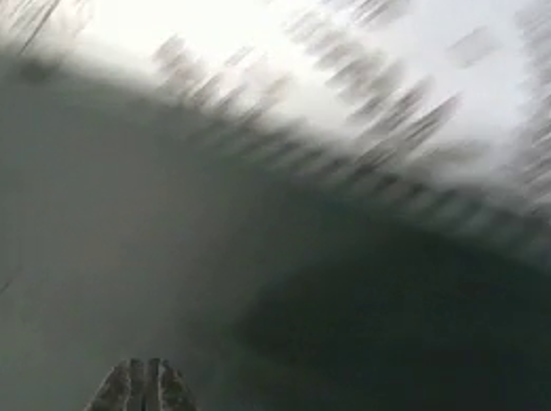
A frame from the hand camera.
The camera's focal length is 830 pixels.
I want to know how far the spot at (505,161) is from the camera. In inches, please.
Maybe 6.2in.
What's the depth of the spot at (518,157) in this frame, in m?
0.156m from the camera.
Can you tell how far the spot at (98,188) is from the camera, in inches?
Maybe 6.4in.
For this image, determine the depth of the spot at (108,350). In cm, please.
17.2cm from the camera.
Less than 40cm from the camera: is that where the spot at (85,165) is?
yes
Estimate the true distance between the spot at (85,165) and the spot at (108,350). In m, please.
It's about 0.040m.
